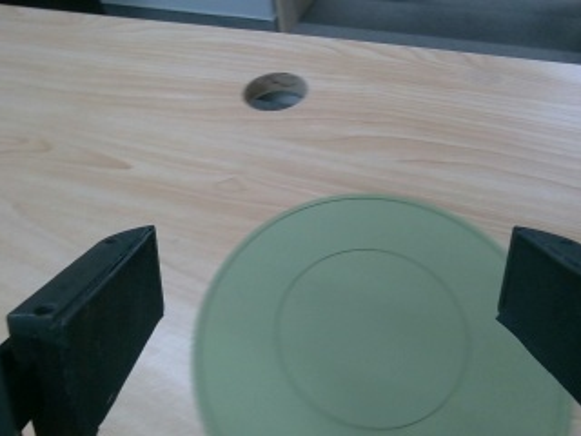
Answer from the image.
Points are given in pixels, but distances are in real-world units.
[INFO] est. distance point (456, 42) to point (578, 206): 1307 mm
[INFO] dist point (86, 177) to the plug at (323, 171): not visible
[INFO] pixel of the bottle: not visible
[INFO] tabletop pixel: (95, 137)
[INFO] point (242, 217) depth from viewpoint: 228 mm
